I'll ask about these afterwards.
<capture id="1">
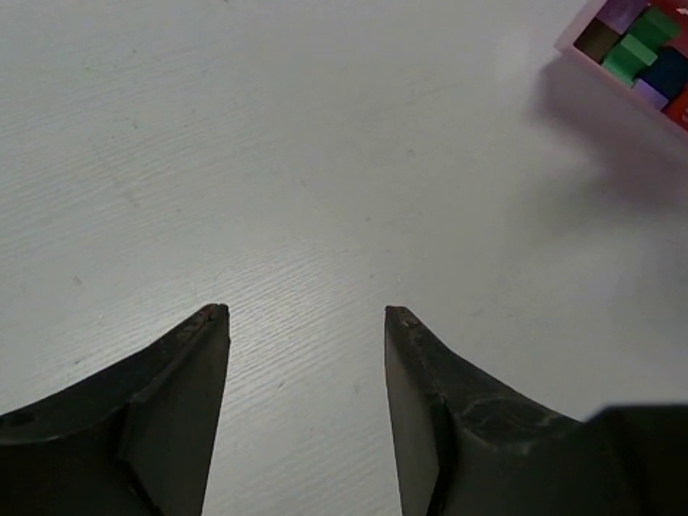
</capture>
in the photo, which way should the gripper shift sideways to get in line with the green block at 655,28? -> Right.
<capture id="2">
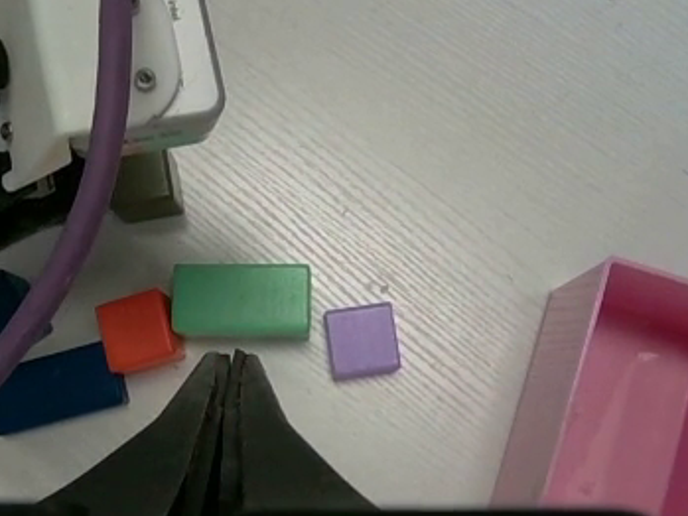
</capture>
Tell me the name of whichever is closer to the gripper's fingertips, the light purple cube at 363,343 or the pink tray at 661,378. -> The light purple cube.
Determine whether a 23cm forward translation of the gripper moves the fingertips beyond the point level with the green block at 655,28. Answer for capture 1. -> Nope.
